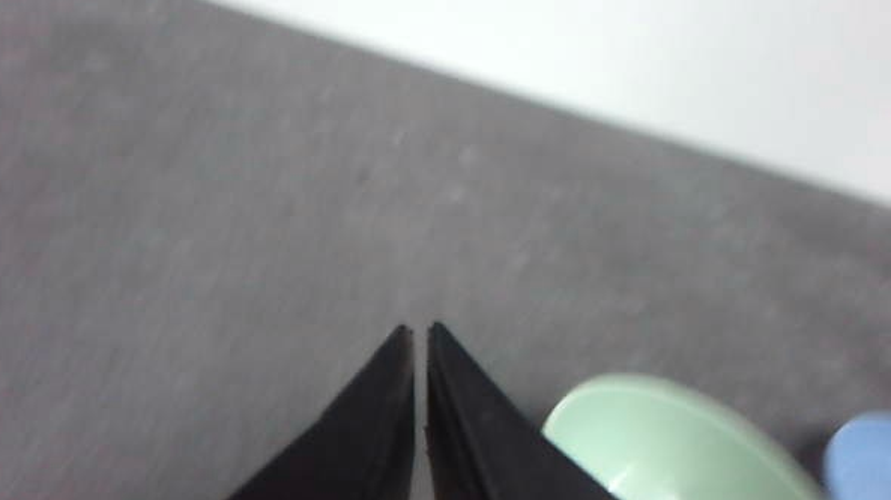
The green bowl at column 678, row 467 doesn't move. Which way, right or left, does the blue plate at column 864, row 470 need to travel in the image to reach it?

Left

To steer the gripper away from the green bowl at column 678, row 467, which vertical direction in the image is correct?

Up

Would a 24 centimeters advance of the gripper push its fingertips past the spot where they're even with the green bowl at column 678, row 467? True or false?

True

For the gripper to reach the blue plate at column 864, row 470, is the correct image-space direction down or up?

Down

